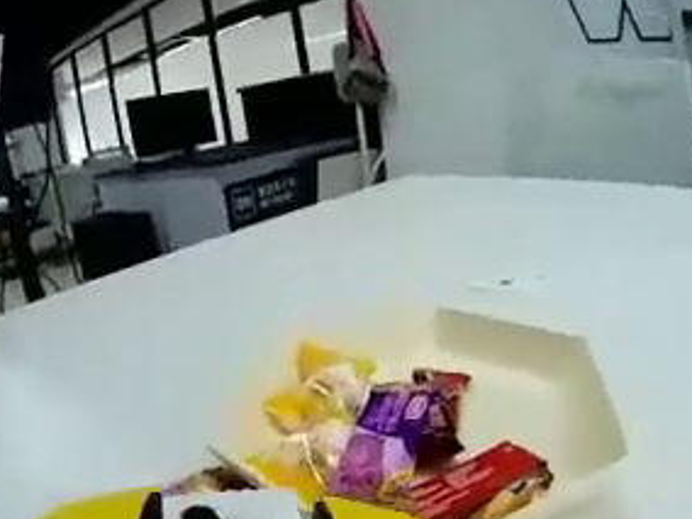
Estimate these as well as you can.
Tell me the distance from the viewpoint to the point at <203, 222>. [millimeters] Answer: Roughly 2305 millimeters from the viewpoint.
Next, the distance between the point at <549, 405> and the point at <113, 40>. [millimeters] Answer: Somewhere around 5632 millimeters.
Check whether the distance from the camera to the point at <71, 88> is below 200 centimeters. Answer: No
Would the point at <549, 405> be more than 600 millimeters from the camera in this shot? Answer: No
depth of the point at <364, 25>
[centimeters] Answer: Its depth is about 256.1 centimeters.
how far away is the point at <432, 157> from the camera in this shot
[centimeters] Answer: It's roughly 271.5 centimeters from the lens.
